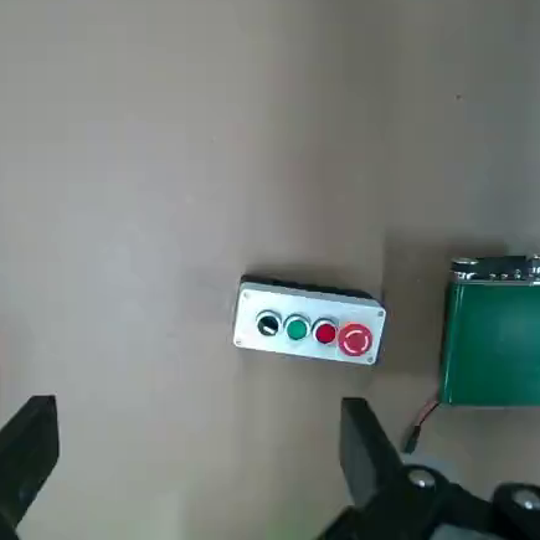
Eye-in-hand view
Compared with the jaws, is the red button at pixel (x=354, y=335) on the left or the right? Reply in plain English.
For the red button at pixel (x=354, y=335), it's right.

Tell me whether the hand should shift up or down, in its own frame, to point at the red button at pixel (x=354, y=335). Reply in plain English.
Move the gripper down.

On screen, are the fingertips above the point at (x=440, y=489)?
Yes.

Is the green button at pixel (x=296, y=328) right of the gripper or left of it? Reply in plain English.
Right for the green button at pixel (x=296, y=328).

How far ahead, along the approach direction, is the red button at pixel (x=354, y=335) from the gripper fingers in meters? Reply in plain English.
I'd say 0.381 metres.

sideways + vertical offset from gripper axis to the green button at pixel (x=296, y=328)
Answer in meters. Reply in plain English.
Go 0.079 metres right and 0.089 metres down.

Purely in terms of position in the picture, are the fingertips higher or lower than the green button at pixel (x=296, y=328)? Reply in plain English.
In the picture, the fingertips appear lower than the green button at pixel (x=296, y=328).

